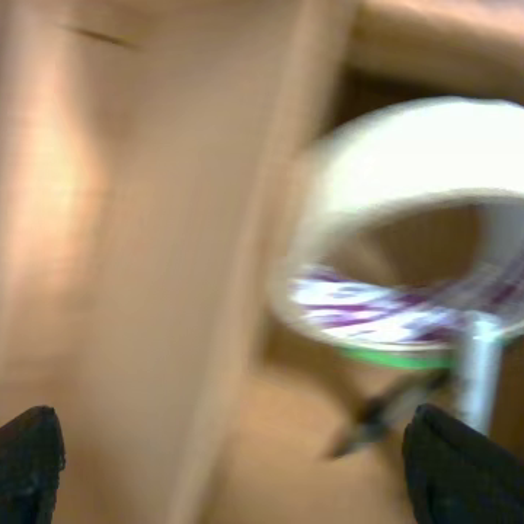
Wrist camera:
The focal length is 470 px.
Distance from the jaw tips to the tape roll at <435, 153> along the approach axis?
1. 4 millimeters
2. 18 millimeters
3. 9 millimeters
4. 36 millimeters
4
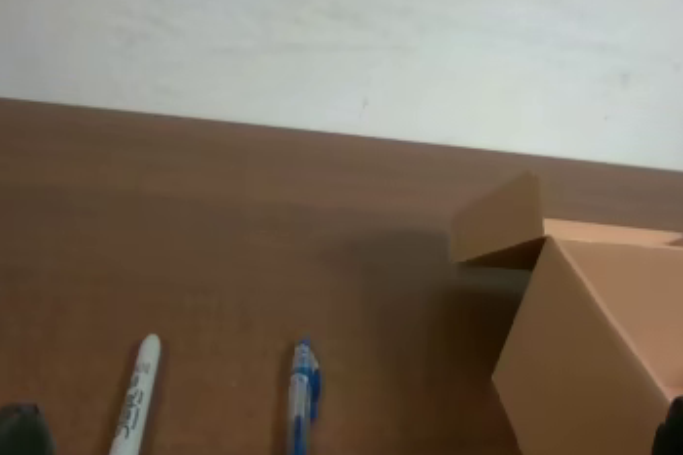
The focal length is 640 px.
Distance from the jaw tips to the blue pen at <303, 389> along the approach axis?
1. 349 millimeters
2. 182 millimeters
2
